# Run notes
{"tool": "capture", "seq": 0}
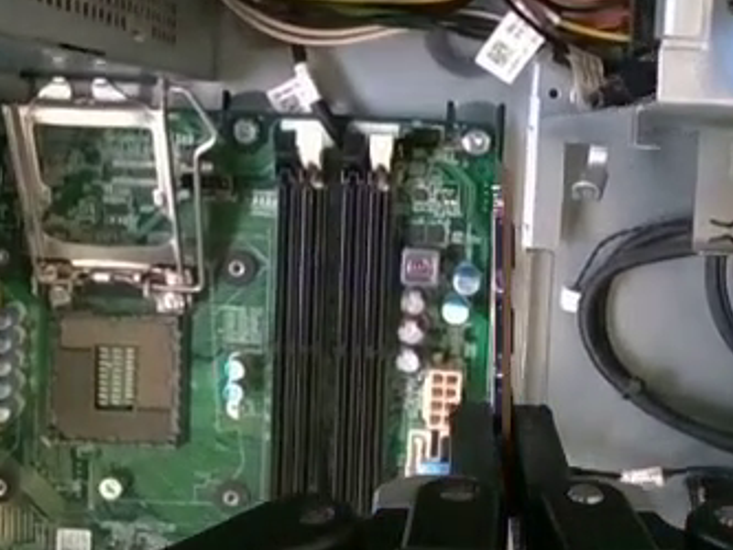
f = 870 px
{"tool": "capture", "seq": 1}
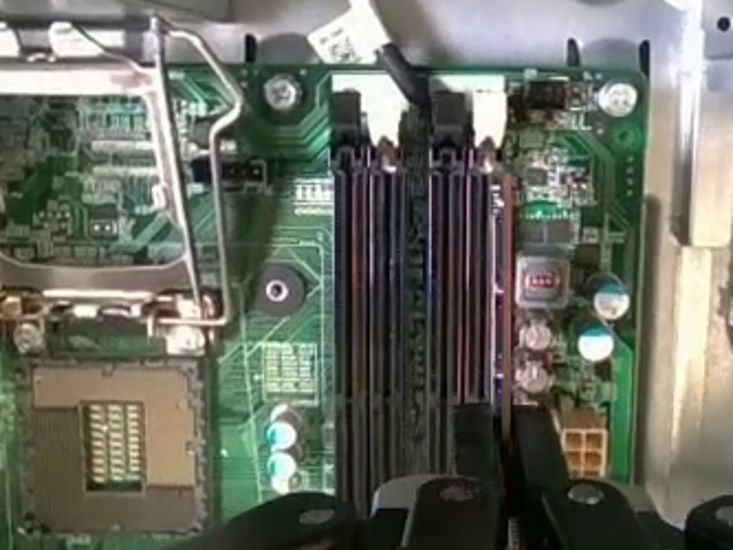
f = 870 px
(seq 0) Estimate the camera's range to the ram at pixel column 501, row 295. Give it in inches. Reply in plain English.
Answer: About 11.1 inches.
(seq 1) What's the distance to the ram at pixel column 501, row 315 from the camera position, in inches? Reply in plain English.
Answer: Around 7.4 inches.
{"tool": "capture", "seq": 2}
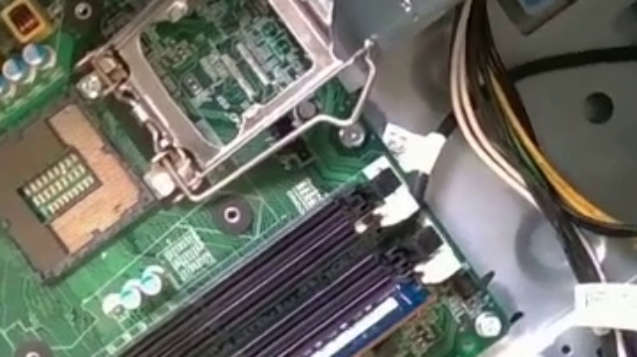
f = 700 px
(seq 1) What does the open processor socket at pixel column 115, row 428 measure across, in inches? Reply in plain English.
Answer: roughly 1.5 inches
